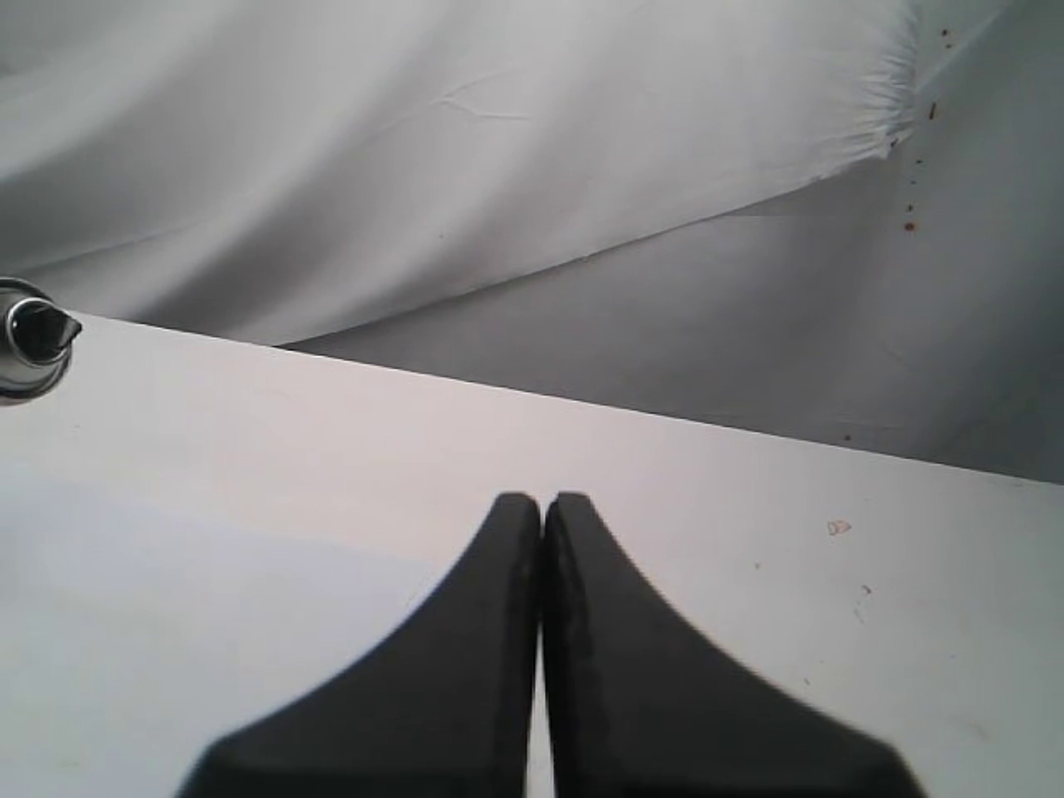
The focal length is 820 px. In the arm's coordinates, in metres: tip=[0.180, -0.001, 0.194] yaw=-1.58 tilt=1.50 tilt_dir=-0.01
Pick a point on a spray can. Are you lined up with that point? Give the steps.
Spray can: pixel (39, 333)
Going straight down, the gripper lands: below the picture
Gap right in the picture ≈ -0.230 m
Gap up in the picture ≈ 0.273 m
Picture right, in the arm's axes = (cos(yaw), sin(yaw)) = (cos(-1.58), sin(-1.58)) = (-0.009, -1.000)
Picture up, in the arm's axes = (-sin(yaw), cos(yaw)) = (1.000, -0.009)
Move = gap right × picture right + gap up × picture up = -0.230 × (-0.009, -1.000) + 0.273 × (1.000, -0.009) = (0.275, 0.228) m
Goal = tip + move = (0.180, -0.001) + (0.275, 0.228) = (0.455, 0.227) m
Distance to move = √(0.275² + 0.228²) = 0.357 m
Lined up (within 0.02 m)? 0.357 ≥ 0.02, so no
